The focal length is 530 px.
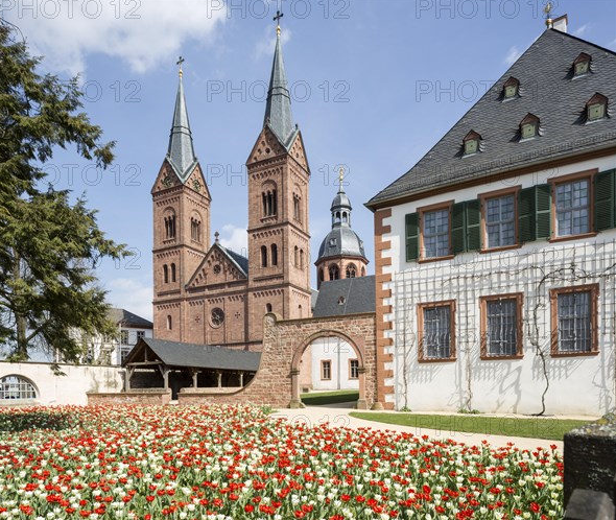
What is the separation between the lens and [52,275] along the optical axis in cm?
1161

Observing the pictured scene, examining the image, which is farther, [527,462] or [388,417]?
[388,417]

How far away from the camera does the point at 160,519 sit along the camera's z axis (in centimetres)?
504

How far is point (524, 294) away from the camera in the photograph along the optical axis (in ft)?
53.1

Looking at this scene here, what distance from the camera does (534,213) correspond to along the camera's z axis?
16.2 meters

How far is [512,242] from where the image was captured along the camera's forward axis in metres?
16.8

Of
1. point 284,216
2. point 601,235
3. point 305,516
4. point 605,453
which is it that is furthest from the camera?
point 284,216

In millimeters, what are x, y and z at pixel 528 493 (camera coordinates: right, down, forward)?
(2506, 2649, 5973)

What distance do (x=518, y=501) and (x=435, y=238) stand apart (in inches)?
526

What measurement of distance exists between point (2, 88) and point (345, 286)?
4735cm

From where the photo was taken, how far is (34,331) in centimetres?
1284

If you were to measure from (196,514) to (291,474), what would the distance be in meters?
1.78

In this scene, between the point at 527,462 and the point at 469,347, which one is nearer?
the point at 527,462

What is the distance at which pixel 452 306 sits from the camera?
1742 centimetres

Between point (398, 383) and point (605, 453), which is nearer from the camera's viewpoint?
point (605, 453)

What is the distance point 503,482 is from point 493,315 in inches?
429

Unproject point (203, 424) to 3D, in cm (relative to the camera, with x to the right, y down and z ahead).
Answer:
(-249, 391, 1252)

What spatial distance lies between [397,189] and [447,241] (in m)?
2.77

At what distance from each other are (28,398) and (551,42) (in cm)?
2620

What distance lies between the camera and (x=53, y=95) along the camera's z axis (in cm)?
1289

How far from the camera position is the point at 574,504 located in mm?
1706

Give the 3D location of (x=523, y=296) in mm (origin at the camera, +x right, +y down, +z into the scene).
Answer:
(6645, 1111, 16208)

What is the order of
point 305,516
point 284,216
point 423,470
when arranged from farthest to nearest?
point 284,216 → point 423,470 → point 305,516
